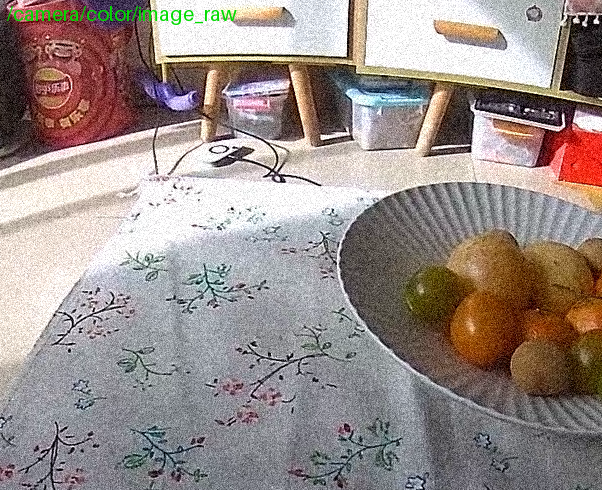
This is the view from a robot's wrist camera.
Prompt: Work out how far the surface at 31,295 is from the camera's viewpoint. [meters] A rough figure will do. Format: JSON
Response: {"estimate_m": 0.90}

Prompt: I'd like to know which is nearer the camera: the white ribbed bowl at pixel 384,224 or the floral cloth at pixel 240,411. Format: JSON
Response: {"estimate": "floral cloth"}

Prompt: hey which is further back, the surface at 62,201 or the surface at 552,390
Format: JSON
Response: {"estimate": "surface at 62,201"}

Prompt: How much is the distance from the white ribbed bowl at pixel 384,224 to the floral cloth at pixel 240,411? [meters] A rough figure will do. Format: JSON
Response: {"estimate_m": 0.14}

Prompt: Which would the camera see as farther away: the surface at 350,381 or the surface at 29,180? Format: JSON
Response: {"estimate": "surface at 29,180"}

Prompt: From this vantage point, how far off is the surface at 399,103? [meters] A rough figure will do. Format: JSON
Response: {"estimate_m": 1.24}

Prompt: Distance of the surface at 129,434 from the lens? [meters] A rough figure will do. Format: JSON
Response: {"estimate_m": 0.27}

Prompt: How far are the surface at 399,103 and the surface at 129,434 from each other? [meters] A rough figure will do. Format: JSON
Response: {"estimate_m": 1.07}

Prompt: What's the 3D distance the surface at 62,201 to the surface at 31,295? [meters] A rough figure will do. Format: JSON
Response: {"estimate_m": 0.29}

